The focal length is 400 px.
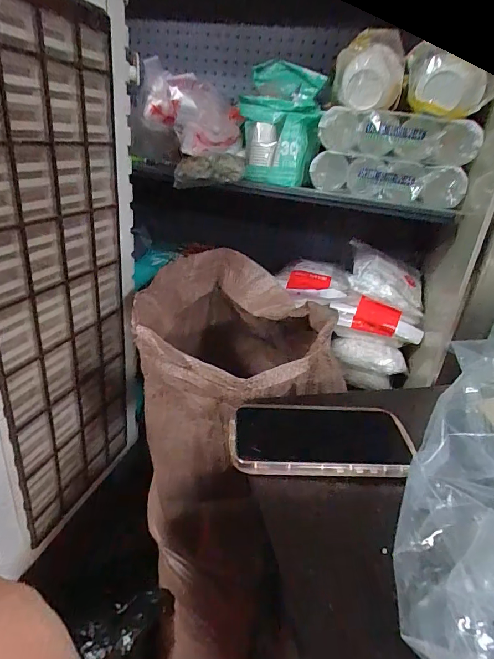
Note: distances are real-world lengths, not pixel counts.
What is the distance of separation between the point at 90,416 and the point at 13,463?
177mm

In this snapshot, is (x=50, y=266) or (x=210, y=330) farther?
(x=210, y=330)

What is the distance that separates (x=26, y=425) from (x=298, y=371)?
41.7 centimetres

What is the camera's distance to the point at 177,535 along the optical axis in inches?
23.33

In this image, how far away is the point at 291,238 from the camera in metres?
1.043

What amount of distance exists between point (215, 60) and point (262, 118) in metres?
0.215

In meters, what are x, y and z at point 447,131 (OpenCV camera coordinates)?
(0.353, -0.348, 0.701)

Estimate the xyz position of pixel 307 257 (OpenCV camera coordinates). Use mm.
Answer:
(166, -198, 1094)

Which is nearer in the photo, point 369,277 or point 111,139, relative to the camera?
point 111,139

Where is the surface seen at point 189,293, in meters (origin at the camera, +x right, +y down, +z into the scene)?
(-0.102, -0.063, 0.709)

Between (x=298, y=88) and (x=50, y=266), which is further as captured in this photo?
(x=298, y=88)

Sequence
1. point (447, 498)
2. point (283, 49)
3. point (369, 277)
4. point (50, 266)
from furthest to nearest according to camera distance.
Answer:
point (283, 49)
point (369, 277)
point (50, 266)
point (447, 498)

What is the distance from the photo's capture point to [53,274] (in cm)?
55.4

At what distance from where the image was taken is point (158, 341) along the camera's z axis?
0.442 meters

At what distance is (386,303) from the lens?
2.718 ft

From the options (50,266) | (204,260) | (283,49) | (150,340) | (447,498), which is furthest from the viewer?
(283,49)

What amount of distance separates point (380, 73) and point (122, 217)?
532 millimetres

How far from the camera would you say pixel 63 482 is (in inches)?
27.82

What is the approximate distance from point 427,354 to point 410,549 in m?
0.628

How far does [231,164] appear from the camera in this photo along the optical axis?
738 mm

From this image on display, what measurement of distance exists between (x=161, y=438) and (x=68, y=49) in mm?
507

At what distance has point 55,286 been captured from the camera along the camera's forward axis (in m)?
0.560

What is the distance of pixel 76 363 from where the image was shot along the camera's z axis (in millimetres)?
641
